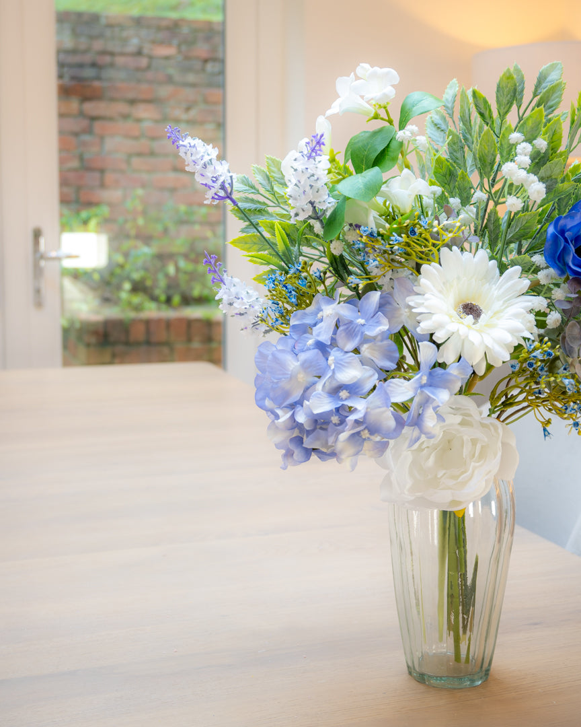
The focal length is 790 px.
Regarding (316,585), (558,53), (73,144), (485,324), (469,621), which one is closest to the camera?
(485,324)

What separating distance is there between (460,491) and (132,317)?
287 cm

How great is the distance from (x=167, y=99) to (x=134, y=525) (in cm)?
254

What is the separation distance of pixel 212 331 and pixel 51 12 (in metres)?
1.36

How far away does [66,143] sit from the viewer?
306cm

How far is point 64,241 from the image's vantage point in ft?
10.2

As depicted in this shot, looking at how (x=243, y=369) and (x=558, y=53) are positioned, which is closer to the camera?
(x=558, y=53)

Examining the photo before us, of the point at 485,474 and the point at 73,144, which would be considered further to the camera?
the point at 73,144

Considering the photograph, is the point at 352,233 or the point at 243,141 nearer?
the point at 352,233

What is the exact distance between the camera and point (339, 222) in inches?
20.1

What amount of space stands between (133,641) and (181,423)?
0.88 m

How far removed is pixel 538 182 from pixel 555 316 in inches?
3.4

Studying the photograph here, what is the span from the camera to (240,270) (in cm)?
325

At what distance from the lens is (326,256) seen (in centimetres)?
55

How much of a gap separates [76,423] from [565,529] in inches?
36.3

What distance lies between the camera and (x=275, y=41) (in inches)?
125

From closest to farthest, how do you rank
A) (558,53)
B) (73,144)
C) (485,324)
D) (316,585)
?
(485,324) → (316,585) → (558,53) → (73,144)

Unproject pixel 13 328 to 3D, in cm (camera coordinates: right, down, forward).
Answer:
(-108, -13, 309)

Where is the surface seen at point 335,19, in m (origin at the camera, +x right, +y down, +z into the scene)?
(0.16, -1.26, 2.93)

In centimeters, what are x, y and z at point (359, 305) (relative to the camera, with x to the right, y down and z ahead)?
(4, -4, 51)

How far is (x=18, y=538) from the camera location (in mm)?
936

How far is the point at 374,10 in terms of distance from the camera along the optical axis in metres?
2.96

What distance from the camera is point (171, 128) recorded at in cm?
57
